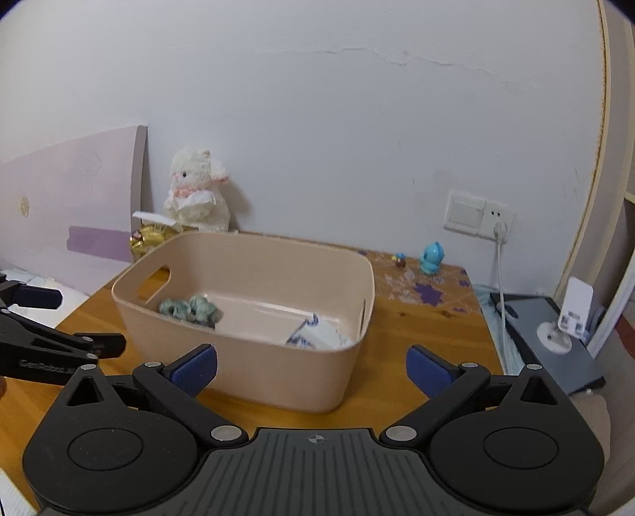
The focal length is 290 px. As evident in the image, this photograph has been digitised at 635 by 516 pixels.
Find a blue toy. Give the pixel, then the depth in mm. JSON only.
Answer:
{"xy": [431, 258], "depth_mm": 602}

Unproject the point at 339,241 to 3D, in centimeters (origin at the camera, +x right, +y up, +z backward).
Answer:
(5.9, 9.0, -71.1)

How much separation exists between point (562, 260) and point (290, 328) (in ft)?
2.396

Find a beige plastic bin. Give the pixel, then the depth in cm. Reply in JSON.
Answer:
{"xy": [246, 357], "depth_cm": 25.7}

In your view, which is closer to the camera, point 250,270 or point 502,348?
point 250,270

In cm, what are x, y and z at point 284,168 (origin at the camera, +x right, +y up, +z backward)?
(-6.8, 25.4, -64.9)

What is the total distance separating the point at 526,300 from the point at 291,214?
24.82 inches

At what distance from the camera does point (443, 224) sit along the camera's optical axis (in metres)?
0.634

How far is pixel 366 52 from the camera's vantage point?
48.1 centimetres

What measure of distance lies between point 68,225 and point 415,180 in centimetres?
107.6

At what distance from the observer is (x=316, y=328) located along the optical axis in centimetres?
32.6

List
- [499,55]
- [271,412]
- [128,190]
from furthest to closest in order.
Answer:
[128,190], [499,55], [271,412]

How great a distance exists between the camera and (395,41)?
45.5 cm

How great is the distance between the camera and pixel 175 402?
0.068 m

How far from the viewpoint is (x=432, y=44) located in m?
0.439

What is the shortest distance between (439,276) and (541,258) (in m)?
0.320

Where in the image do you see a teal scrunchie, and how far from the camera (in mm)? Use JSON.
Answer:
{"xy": [189, 309], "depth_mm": 417}

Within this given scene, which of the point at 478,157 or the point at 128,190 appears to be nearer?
the point at 478,157

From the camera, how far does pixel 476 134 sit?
51.8cm

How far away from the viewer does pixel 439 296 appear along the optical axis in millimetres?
546
